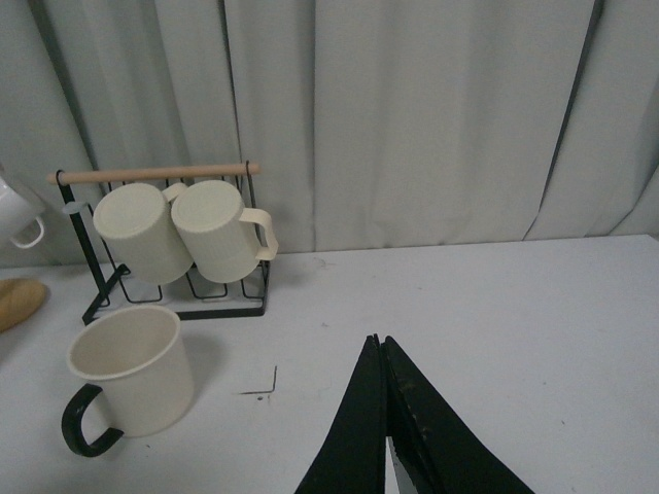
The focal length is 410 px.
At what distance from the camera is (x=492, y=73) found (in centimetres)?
49.4

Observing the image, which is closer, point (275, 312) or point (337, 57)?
point (337, 57)

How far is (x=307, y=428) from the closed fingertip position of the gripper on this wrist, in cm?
31.3

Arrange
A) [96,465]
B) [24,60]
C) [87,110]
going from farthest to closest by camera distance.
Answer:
[87,110] → [24,60] → [96,465]

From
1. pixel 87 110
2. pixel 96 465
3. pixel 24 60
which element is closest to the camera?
pixel 96 465

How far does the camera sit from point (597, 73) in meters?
0.495

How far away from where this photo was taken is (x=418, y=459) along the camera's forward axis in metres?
0.067

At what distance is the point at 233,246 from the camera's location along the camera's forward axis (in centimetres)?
44.7

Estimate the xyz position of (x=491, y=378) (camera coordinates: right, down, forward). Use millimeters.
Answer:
(169, 132, 426)

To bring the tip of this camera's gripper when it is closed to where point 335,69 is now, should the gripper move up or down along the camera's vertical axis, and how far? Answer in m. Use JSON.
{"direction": "up", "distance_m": 0.235}

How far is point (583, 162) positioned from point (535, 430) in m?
0.386

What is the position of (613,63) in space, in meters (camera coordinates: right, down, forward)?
(0.340, -0.227, 0.487)

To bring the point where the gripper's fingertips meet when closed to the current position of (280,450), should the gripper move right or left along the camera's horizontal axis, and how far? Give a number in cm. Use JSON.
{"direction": "left", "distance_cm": 5.2}

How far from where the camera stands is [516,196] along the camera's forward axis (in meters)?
0.600

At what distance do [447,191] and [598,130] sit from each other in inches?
8.19

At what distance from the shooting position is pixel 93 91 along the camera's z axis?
49.1cm

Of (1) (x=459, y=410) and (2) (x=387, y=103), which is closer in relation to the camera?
(1) (x=459, y=410)

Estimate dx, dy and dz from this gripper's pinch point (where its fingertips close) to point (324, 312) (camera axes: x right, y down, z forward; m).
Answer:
(-0.015, 0.055, 0.426)

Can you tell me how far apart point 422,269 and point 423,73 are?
0.268 metres

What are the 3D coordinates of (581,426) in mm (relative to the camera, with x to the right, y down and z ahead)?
(231, 161, 374)

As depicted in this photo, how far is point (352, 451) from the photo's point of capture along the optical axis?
0.064m

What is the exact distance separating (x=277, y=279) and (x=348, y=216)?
139 mm

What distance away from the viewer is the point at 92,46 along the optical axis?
46.0cm

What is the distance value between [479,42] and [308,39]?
0.199 m

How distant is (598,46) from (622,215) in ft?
0.955

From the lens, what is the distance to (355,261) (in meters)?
0.628

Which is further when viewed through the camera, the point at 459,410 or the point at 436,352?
the point at 436,352
